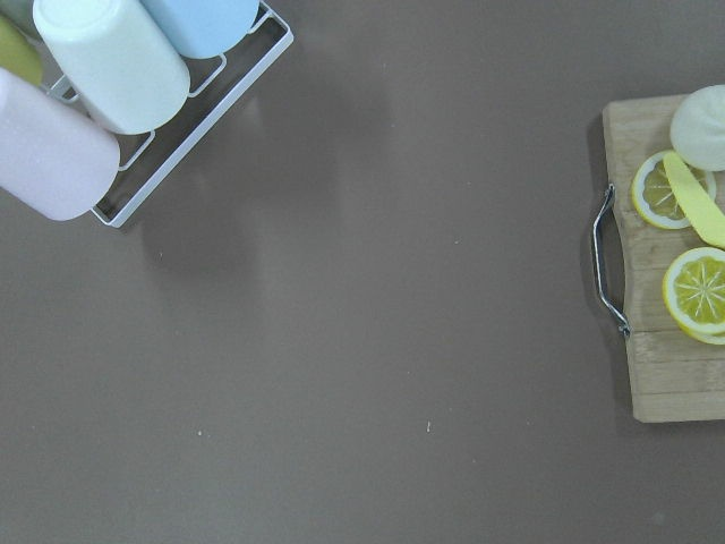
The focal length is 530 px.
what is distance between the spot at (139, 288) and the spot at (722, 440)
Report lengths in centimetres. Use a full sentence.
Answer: The Euclidean distance from the spot at (139, 288) to the spot at (722, 440) measures 47.2 cm.
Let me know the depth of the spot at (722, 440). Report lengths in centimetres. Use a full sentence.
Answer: The range from the camera to the spot at (722, 440) is 38.3 cm.
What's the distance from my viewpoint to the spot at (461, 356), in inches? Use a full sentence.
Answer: Looking through the camera, the spot at (461, 356) is about 16.2 in away.
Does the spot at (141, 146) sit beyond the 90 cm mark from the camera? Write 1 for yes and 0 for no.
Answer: 0
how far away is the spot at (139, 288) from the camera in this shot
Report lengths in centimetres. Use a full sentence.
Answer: The spot at (139, 288) appears at a camera distance of 45.1 cm.
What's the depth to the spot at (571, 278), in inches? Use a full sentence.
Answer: The distance from the camera to the spot at (571, 278) is 16.0 in.
